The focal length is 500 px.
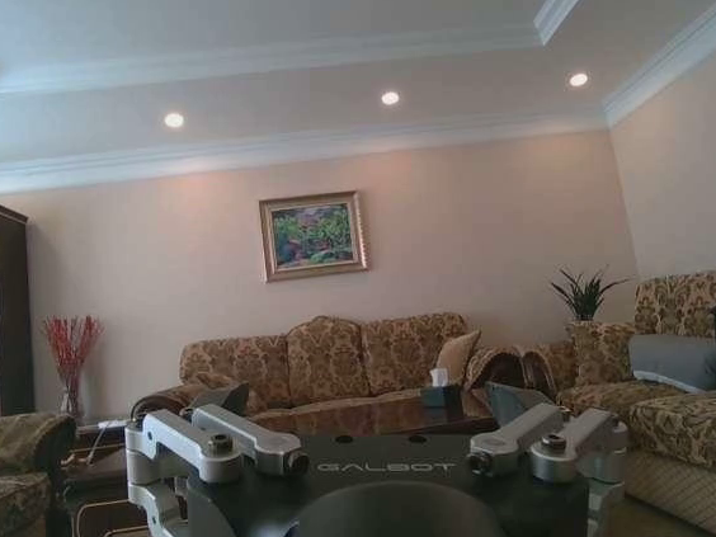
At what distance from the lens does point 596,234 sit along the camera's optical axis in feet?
13.564

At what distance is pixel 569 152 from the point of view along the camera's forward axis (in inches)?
166.97

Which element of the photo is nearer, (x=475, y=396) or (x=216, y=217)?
(x=475, y=396)

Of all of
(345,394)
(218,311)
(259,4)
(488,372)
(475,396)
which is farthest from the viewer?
(218,311)

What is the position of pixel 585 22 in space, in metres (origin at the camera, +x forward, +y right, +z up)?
(3.057, 1.381, 1.496)

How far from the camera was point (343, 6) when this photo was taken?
2.790 metres

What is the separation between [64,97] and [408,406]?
9.134ft

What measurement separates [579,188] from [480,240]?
3.197 feet

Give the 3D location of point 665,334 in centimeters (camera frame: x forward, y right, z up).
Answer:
(234.3, 144.0, -31.0)

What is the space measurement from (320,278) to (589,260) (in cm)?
219.5

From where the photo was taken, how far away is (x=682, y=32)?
331.8 cm

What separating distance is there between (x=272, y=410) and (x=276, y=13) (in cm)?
237.3

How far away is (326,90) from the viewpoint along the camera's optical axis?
135.87 inches

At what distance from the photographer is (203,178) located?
3973mm

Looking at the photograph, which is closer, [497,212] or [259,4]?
[259,4]

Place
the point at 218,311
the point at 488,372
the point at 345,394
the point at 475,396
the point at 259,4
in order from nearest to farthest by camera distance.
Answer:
the point at 475,396 → the point at 259,4 → the point at 488,372 → the point at 345,394 → the point at 218,311

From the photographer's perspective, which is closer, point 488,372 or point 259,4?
point 259,4

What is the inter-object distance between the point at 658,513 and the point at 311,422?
144.3cm

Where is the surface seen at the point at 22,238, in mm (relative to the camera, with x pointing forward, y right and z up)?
(3727, -2585, 235)

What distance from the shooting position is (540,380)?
2.819 metres

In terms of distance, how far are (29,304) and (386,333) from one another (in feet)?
8.960

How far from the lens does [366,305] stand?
3.908m

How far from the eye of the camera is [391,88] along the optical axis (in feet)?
11.618
